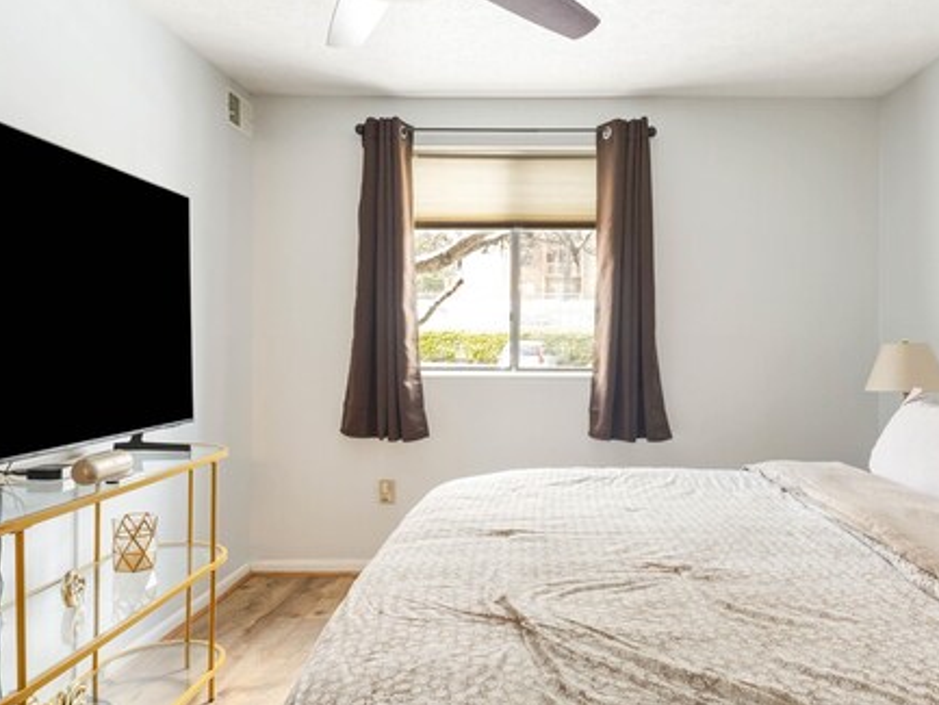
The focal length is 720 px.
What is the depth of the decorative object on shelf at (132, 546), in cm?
227.5
